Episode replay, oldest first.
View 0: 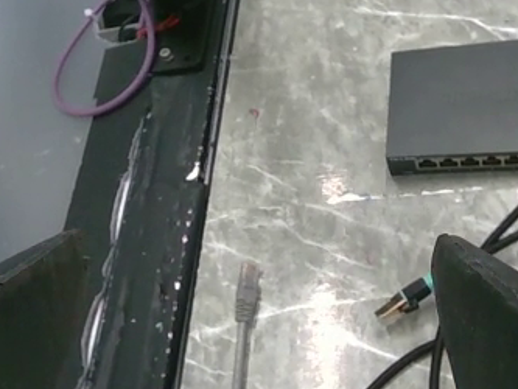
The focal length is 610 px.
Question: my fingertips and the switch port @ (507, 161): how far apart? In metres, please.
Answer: About 0.315 metres.

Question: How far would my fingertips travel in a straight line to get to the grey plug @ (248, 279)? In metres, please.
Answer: About 0.295 metres.

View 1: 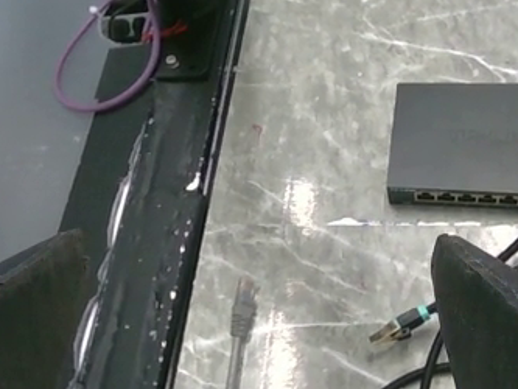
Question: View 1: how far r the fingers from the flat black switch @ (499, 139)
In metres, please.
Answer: About 0.350 metres.

